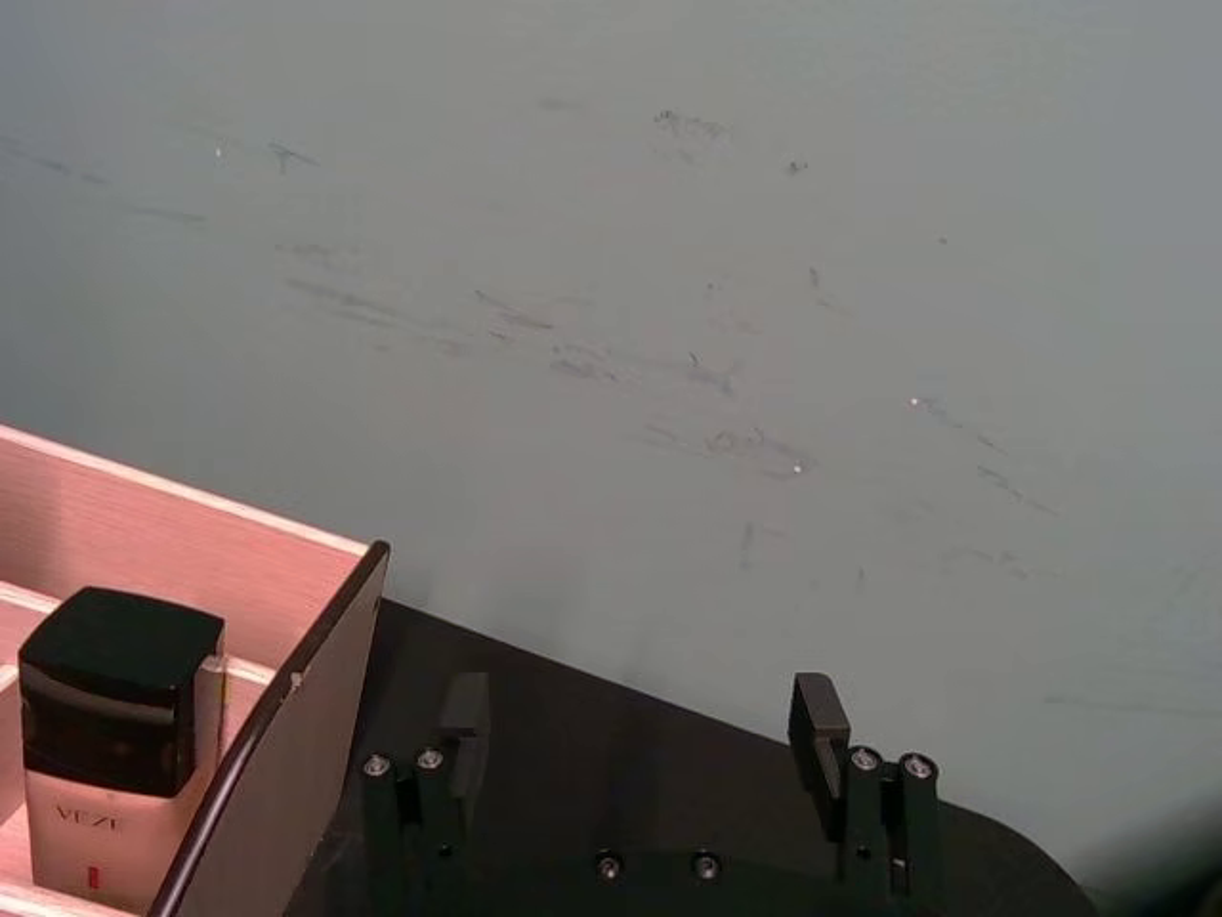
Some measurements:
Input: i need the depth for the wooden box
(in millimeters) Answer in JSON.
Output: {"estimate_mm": 260}
